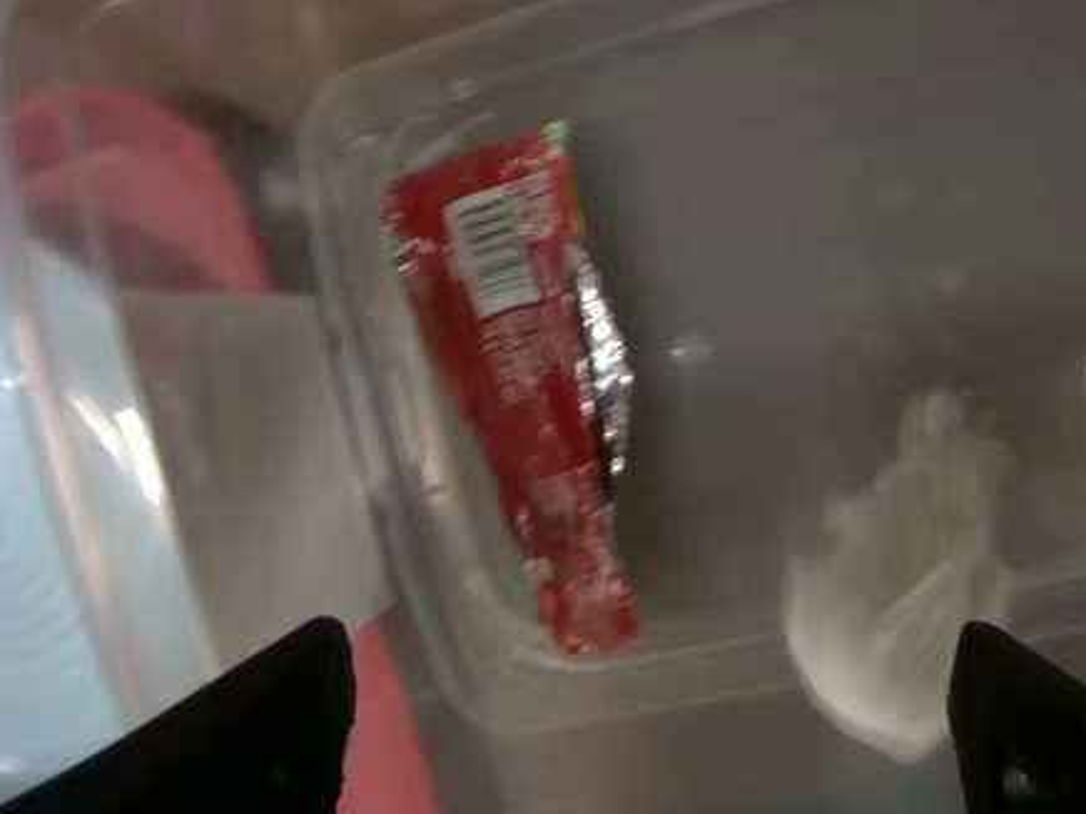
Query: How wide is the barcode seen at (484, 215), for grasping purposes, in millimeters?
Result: 18 millimeters
